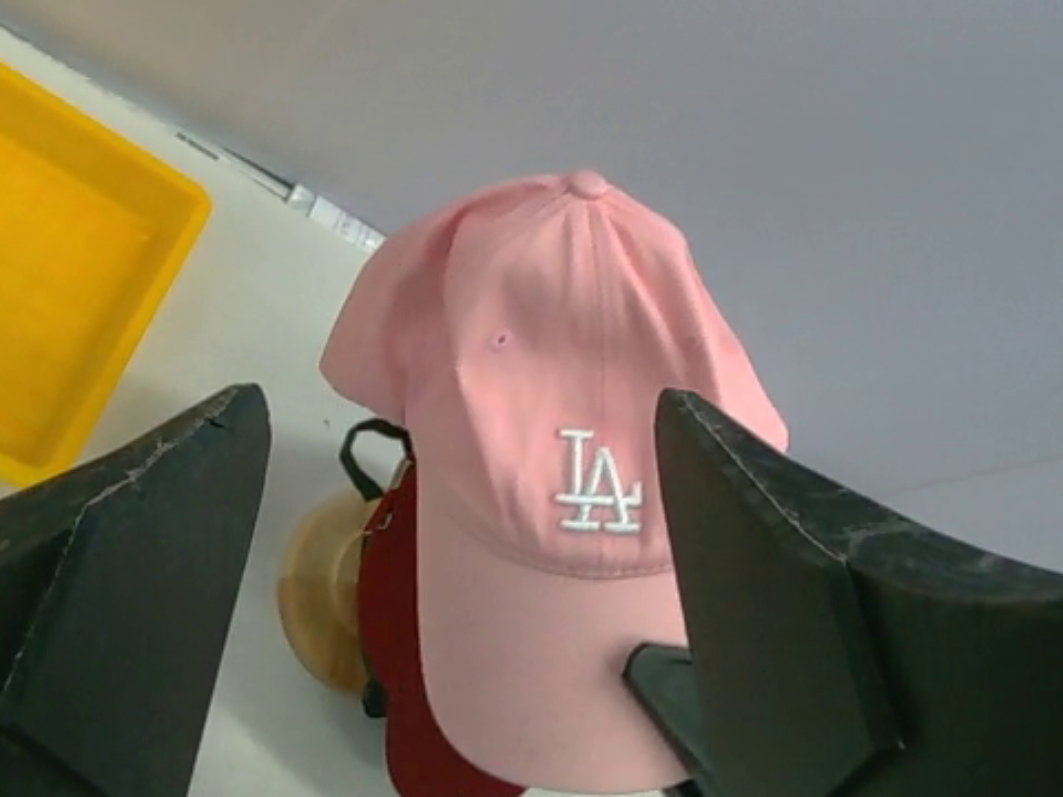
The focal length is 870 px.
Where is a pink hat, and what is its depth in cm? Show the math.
Position in the image: (519, 328)
Edges: (486, 191), (676, 781)
Apparent size = √((676 − 486)² + (781 − 191)²) = 620 px
Physical size ≈ 22.4 cm
Distance from the camera = focal length × physical size / apparent size = 870 × 22.4 / 620 = 31.4 cm
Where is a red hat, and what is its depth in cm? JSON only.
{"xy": [430, 775], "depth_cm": 55.5}
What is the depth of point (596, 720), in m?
0.304
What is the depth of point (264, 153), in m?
0.770
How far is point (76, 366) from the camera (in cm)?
59.5
